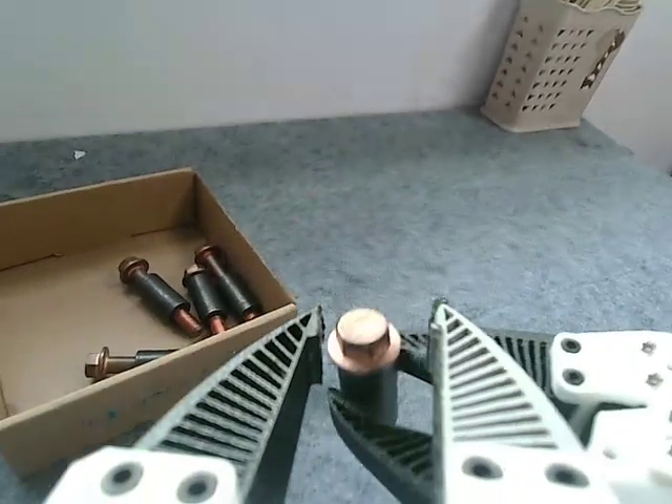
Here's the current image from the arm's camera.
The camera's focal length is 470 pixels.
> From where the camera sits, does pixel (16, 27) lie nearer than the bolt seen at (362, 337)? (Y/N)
N
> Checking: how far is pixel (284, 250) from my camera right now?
15 inches
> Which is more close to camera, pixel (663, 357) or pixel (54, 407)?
pixel (663, 357)
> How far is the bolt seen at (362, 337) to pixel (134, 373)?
6 inches
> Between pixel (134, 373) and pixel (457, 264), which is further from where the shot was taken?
pixel (457, 264)
